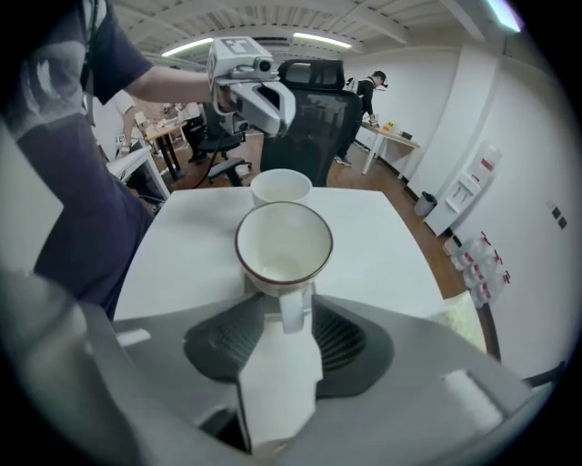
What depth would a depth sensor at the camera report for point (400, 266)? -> 22.4 cm, roughly.
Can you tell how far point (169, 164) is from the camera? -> It's about 172.3 cm away.
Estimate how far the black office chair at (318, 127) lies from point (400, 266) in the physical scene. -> They're about 65.0 cm apart.
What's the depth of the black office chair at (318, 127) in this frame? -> Approximately 55.8 cm.
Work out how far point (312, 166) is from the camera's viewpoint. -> Close to 69.3 cm.
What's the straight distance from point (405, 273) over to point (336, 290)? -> Approximately 15.2 cm.
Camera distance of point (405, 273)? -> 21.3 cm or so.
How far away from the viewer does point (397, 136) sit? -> Maybe 170.1 cm.
